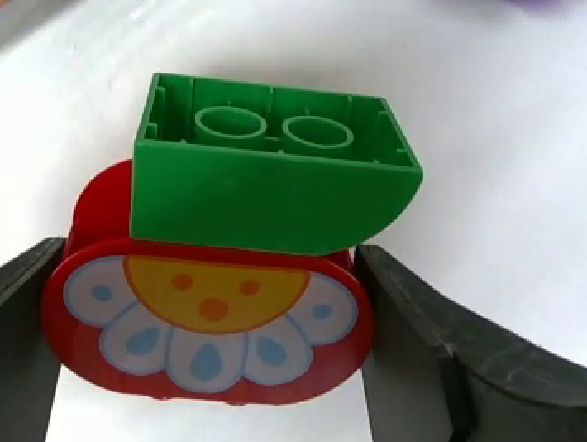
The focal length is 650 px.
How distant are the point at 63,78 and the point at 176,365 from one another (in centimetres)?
8.9

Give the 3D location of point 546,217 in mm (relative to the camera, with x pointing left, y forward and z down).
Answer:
(-78, 209, -1)

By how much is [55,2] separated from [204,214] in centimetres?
8.9

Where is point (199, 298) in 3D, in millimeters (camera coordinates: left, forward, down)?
(17, 116, 14)

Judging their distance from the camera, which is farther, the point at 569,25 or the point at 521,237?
the point at 521,237

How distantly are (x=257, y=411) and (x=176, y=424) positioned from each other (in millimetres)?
29

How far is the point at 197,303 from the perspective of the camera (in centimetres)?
11.7

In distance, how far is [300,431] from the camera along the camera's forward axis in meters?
0.24

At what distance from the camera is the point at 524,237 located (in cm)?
21.1

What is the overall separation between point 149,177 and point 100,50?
0.260 feet

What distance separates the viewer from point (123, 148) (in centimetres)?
18.0

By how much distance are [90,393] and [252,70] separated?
12.3 cm

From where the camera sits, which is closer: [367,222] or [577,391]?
[577,391]

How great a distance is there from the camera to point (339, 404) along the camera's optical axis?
23.4 cm

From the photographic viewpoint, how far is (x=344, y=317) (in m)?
0.12

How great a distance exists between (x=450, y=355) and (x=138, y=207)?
0.05m

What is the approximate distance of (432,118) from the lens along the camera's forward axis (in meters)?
0.19

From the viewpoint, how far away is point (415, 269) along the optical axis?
0.21 meters

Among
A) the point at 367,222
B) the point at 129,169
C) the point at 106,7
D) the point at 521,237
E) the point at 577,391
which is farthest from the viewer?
the point at 521,237

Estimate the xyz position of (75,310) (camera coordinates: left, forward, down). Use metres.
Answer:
(0.040, 0.117, 0.016)

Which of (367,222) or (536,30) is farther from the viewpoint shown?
(536,30)

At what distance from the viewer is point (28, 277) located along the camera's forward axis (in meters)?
0.12

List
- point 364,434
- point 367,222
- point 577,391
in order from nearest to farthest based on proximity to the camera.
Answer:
1. point 577,391
2. point 367,222
3. point 364,434
